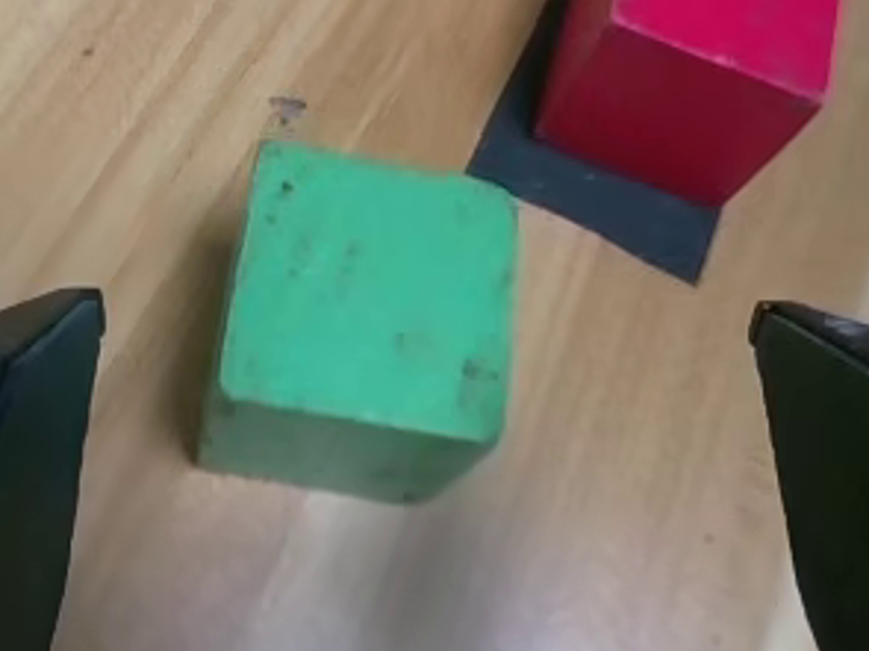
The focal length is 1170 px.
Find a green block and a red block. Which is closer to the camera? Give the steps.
Green block: pixel (363, 363), depth ≈ 15.6 cm
Red block: pixel (690, 69), depth ≈ 19.3 cm
Compare the depths: 15.6 < 19.3
Closer: green block
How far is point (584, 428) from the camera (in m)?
0.199
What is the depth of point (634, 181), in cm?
22.3
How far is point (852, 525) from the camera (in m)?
0.100
